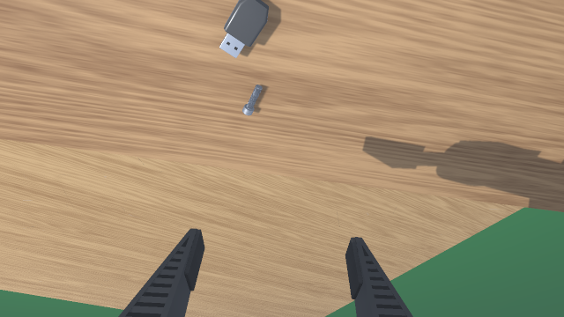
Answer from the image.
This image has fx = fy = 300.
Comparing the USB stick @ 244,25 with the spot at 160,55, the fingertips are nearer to the USB stick @ 244,25.
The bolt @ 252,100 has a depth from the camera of 21.1 cm.
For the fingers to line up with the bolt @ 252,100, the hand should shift 2.1 cm left.
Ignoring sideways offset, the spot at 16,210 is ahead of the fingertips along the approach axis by 11.7 cm.
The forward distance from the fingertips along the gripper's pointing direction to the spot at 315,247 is 13.1 cm.
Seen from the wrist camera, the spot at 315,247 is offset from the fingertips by 4.0 cm right.
